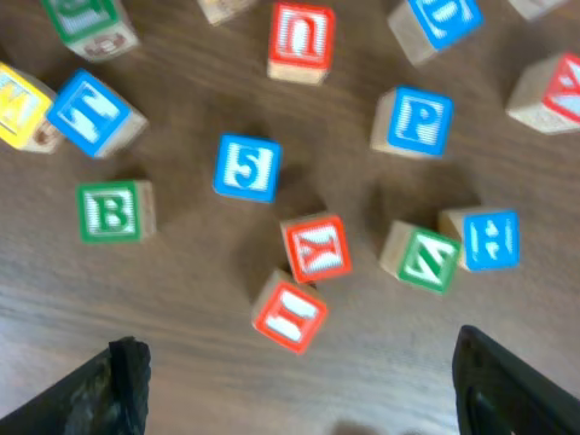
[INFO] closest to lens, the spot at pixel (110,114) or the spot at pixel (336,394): The spot at pixel (110,114)
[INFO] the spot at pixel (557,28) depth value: 0.235 meters
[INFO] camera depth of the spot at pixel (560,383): 0.260 meters
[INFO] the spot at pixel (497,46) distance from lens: 0.234 meters
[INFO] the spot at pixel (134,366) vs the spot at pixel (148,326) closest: The spot at pixel (134,366)
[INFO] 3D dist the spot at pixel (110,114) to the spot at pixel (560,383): 0.321 meters
